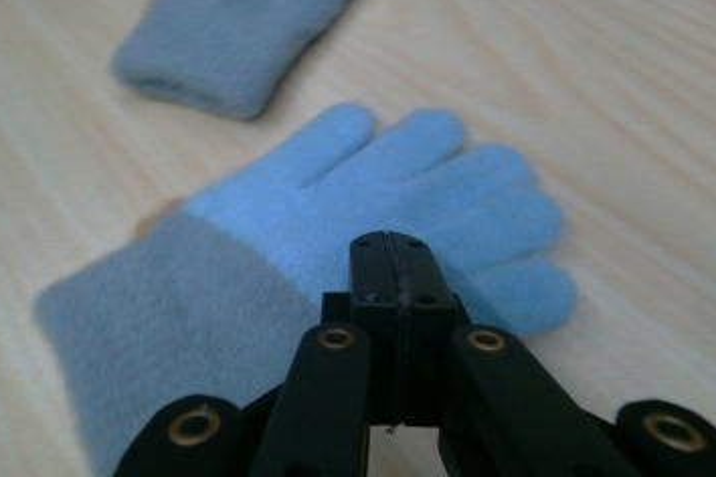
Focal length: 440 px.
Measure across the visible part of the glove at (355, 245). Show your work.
True size ≈ 14.0 cm
Endpoints: (54, 345), (535, 187)
Size in pixels = √((535 - 54)² + (345 - 187)²) = 506 px
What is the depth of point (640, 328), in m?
0.113
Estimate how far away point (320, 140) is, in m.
0.125
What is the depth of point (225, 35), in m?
0.141
